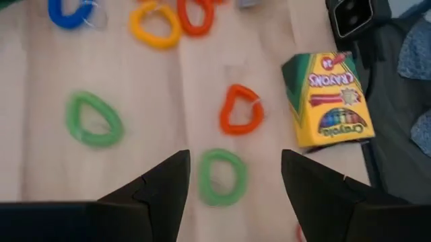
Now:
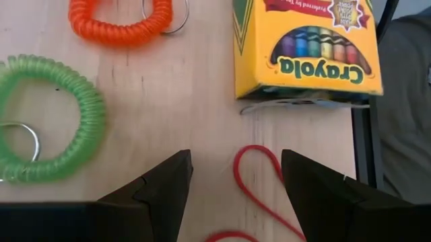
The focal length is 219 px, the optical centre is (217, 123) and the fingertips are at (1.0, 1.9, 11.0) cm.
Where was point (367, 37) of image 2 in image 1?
[361, 106]
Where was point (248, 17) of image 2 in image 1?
[302, 111]
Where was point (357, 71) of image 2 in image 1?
[359, 126]
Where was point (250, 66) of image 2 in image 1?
[308, 135]
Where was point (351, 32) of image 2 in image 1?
[353, 106]
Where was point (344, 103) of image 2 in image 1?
[356, 141]
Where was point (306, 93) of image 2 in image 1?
[336, 142]
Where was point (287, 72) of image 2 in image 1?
[326, 135]
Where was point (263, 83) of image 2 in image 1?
[317, 144]
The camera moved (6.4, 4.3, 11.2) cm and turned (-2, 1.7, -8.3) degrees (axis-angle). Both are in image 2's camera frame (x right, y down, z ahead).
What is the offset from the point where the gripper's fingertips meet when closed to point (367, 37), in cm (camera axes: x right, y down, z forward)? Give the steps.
Same point in image 1: (361, 106)
Lens distortion: small
With the camera's turn undone = (361, 106) rotated by (2, -1.7, 8.3) degrees = (354, 119)
Shift in y = 119 - 37 = 82 px
Pixels from centre = 119 - 123 = -4 px
Depth = (focal length · move down - pixels from centre · move ahead) / shift = (219 · 4.3 - (-4) · 11.2) / 82 = (941.7 - (-44.8)) / 82 = 986.5 / 82 = 12.0 cm
Right of the camera = (x - centre x) · depth / focal length = (367 - 217) · 12.0 / 219 = 8.2 cm
Down from the camera = (y - centre y) · depth / focal length = (37 - 123) · 12.0 / 219 = -4.7 cm
From the fingertips = (right, down, depth) - fingertips = (8.2, -4.7, 12.0) - (1.0, 1.9, 11.0) = (7.2, -6.6, 1.0) cm
Between the fingers? no
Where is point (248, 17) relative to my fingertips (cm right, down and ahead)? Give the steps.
Same point in image 1: (302, 111)
Lens distortion: small
With the camera's turn undone = (302, 111) rotated by (2, -1.7, 8.3) degrees = (296, 115)
Shift in y = 115 - 17 = 98 px
Pixels from centre = 115 - 123 = -8 px
Depth = (focal length · move down - pixels from centre · move ahead) / shift = (219 · 4.3 - (-8) · 11.2) / 98 = (941.7 - (-89.6)) / 98 = 1031.3 / 98 = 10.5 cm
Right of the camera = (x - centre x) · depth / focal length = (248 - 217) · 10.5 / 219 = 1.5 cm
Down from the camera = (y - centre y) · depth / focal length = (17 - 123) · 10.5 / 219 = -5.1 cm
From the fingertips = (right, down, depth) - fingertips = (1.5, -5.1, 10.5) - (1.0, 1.9, 11.0) = (0.5, -7.0, -0.5) cm
Between the fingers? no
